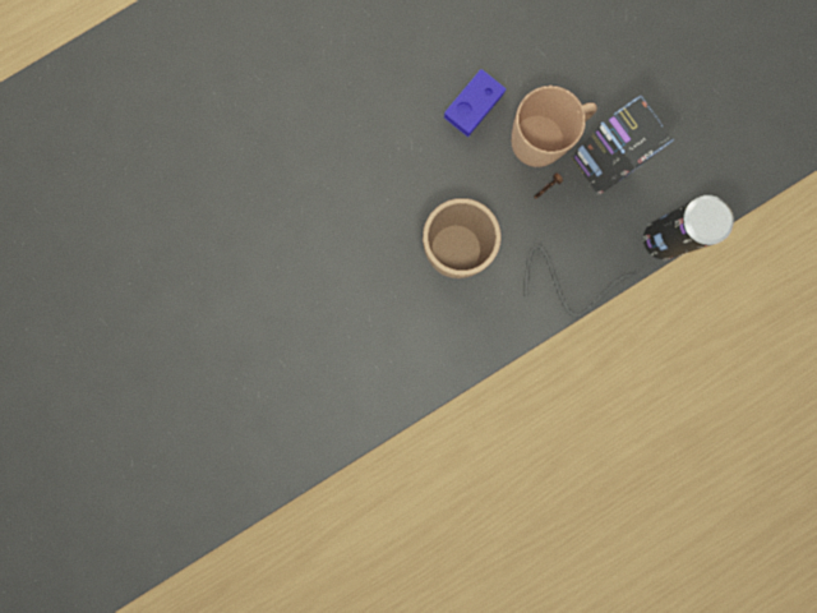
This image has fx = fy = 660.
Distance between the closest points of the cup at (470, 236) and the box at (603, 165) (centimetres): 14.7 centimeters
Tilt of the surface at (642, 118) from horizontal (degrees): 0°
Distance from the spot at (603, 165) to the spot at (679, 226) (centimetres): 11.7 centimeters
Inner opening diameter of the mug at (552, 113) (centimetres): 7.7 centimeters
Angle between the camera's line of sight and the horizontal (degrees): 86°
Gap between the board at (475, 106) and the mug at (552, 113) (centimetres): 3.6 centimeters
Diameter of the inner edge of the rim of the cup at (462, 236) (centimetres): 7.7 centimeters
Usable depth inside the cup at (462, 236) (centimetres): 9.4 centimeters
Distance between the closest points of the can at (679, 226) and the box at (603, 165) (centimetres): 6.6 centimeters
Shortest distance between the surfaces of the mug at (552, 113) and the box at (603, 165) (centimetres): 0.9 centimeters
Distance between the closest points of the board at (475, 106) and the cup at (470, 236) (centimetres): 10.9 centimeters
